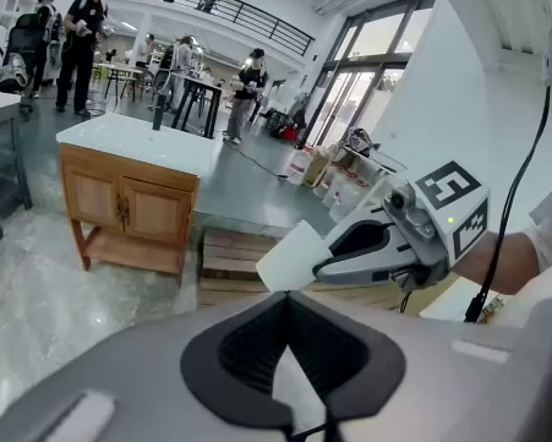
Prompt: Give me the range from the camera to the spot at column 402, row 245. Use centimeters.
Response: 16.3 cm.

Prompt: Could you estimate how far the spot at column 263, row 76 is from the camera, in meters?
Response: 2.274 m.

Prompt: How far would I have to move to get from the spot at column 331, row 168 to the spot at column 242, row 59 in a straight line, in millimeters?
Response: 4235 mm.

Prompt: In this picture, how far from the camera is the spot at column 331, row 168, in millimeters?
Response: 2168 mm.

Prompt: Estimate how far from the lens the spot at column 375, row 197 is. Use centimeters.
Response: 151.9 cm.

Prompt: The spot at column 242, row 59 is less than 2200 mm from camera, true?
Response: No.

